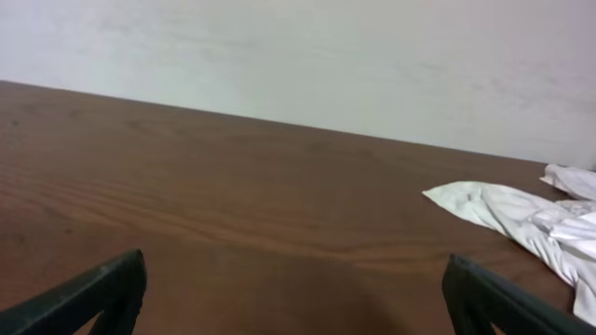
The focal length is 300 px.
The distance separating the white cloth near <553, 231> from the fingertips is 42.1 centimetres.
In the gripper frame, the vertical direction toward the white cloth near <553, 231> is down.
